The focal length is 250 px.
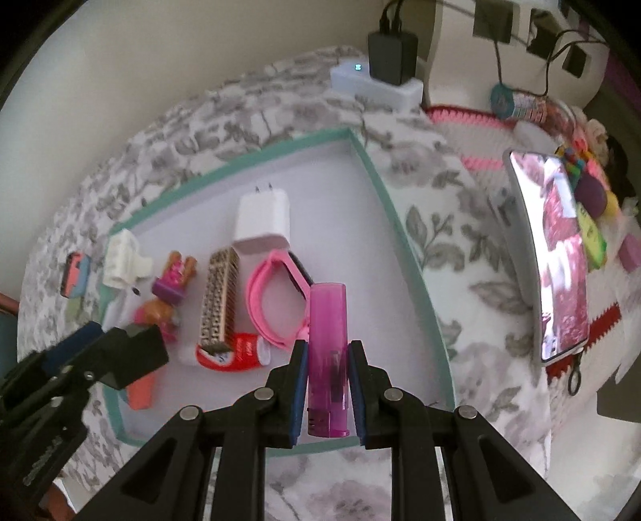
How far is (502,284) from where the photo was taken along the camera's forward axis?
0.521ft

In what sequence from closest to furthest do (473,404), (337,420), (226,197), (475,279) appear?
(337,420), (473,404), (475,279), (226,197)

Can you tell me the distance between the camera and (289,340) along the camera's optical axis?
6.37 inches

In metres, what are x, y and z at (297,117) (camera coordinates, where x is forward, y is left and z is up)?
(0.244, 0.033, 0.195)

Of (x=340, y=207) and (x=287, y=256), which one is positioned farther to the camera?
(x=340, y=207)

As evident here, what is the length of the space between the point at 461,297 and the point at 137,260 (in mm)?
298

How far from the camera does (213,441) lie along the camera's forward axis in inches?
2.42

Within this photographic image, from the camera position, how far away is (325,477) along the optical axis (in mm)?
138

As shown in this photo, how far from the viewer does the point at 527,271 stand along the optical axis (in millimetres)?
157

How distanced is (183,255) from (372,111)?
0.257 m

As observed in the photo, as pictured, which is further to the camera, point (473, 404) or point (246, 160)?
point (246, 160)

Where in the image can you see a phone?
(557,257)

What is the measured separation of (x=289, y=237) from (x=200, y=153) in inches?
7.88

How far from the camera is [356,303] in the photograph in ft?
0.562

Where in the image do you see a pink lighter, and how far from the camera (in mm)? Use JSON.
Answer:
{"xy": [327, 353], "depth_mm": 116}

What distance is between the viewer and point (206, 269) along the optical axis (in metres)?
0.199

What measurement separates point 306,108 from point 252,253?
201mm

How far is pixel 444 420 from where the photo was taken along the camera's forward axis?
66mm

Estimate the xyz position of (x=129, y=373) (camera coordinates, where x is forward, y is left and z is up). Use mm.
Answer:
(110, 123, -57)
